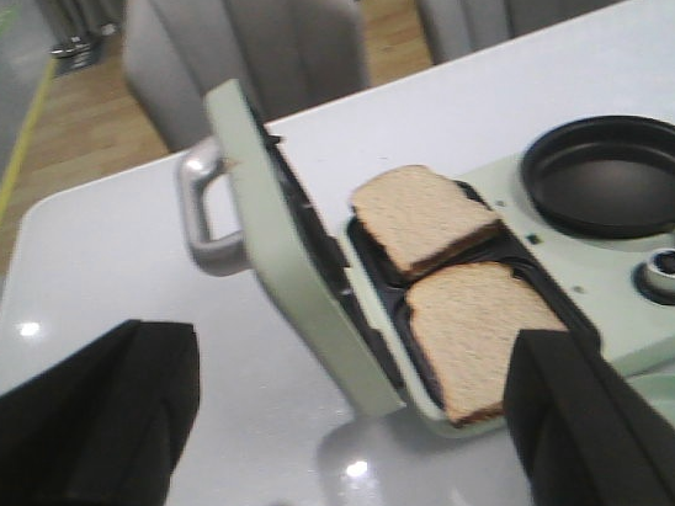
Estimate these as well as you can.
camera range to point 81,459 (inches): 3.1
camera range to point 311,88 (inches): 52.8
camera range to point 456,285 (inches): 19.7
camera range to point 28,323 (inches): 28.1
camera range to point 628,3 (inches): 36.3
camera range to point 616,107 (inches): 29.0
